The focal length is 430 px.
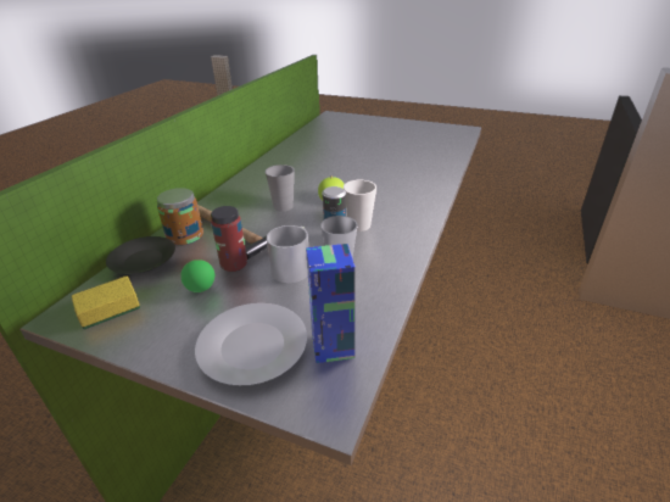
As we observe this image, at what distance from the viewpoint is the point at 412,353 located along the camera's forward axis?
190.5cm

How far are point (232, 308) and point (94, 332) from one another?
255mm

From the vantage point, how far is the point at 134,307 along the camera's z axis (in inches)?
33.74

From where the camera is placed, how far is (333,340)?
0.71 metres

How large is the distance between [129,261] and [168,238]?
100 mm

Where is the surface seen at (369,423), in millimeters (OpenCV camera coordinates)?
(128, 642, 1633)

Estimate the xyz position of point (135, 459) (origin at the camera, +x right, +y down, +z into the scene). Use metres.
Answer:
(-0.575, 0.602, 1.268)

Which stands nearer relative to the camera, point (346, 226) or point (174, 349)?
point (174, 349)

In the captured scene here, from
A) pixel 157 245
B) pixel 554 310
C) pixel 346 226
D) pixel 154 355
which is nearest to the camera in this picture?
pixel 154 355

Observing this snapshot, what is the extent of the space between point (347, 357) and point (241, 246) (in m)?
0.35

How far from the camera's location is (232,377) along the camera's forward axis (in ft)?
2.31

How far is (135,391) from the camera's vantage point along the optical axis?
1.21m

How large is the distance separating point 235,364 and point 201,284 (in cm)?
20.5

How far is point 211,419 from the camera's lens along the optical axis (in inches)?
63.62

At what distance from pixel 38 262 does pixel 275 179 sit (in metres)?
0.54

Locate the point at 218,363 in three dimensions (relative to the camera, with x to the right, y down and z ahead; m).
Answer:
(-0.195, 0.189, 0.733)

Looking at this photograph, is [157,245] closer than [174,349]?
No

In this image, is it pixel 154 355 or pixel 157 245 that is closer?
pixel 154 355

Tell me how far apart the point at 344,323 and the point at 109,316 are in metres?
0.47

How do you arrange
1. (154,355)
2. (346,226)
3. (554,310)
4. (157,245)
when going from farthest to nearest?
(554,310) > (157,245) > (346,226) > (154,355)

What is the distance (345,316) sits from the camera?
0.69 metres

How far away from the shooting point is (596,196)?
2505 millimetres

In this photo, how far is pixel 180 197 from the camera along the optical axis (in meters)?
1.00
